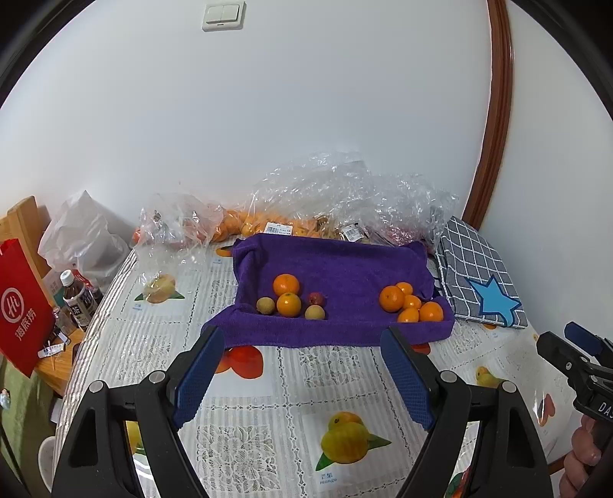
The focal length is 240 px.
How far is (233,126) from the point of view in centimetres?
44.6

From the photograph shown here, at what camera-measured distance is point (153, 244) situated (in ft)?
1.126

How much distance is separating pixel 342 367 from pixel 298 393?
0.220 ft

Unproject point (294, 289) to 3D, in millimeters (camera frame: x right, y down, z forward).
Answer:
(-13, 36, 350)

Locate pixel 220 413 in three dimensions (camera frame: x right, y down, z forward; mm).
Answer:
(-89, 159, 206)

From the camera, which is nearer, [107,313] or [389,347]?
[389,347]

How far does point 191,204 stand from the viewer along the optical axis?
40.2cm

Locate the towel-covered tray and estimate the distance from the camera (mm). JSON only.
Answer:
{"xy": [337, 264], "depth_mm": 448}

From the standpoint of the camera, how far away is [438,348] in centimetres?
30.7

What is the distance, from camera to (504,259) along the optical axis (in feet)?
1.775

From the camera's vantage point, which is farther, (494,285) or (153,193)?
(153,193)

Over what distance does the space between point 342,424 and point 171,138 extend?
62.1cm

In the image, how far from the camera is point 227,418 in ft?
0.668

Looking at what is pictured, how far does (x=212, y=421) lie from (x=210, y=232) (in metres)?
0.335

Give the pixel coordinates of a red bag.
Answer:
(21, 310)

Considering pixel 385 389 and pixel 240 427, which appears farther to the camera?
pixel 385 389

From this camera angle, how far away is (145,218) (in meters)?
0.368

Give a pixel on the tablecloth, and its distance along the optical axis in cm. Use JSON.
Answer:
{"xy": [245, 452], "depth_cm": 17.4}

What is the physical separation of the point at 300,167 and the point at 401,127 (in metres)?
0.298

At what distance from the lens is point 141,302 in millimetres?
308
